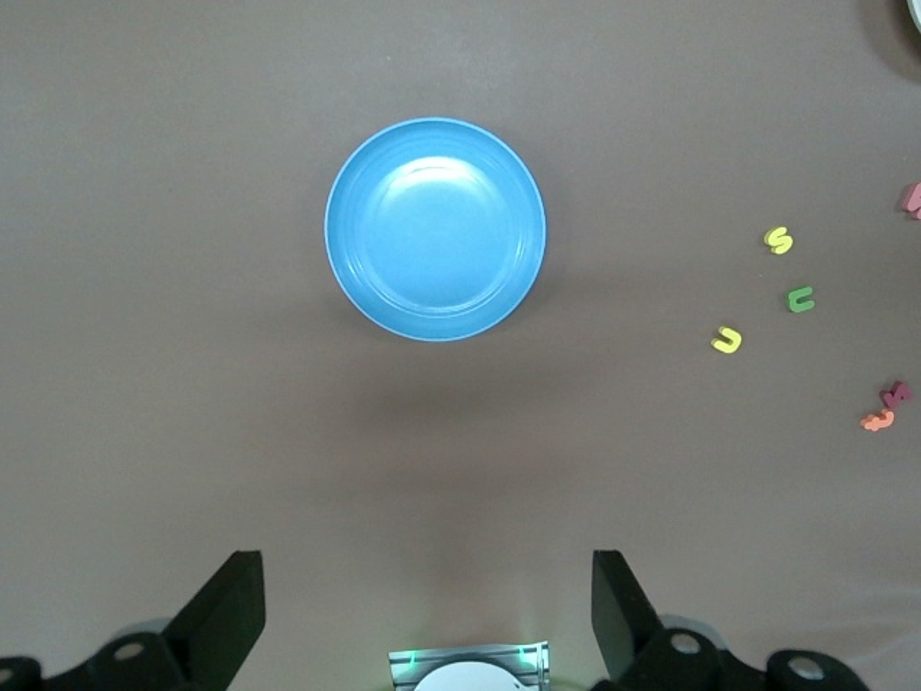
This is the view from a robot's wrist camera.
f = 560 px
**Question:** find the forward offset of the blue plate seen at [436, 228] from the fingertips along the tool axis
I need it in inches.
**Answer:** 14.4

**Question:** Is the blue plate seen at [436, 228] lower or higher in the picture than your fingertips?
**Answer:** higher

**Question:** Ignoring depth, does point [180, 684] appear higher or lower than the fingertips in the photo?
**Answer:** lower

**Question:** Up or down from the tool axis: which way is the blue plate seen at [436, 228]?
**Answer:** up

